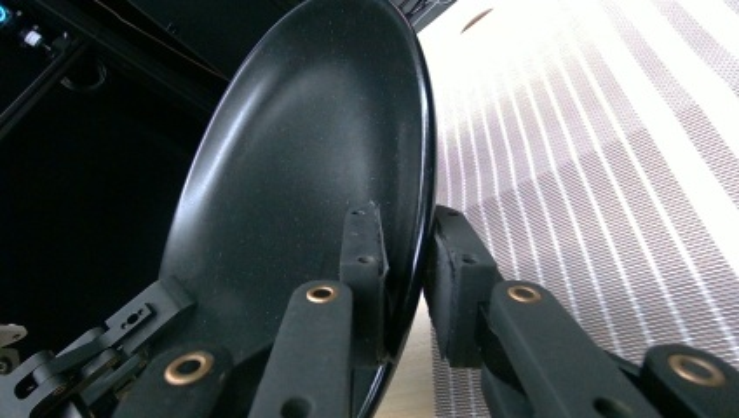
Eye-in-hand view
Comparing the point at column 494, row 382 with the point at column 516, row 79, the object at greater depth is the point at column 516, row 79.
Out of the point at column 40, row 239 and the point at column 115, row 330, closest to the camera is the point at column 115, row 330.
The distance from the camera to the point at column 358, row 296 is 77 millimeters.
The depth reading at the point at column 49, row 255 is 1150 millimeters.
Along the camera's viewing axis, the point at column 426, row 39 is 433 millimeters out.
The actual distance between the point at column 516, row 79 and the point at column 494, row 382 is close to 276 millimeters.
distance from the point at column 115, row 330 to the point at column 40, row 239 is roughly 1284 millimeters
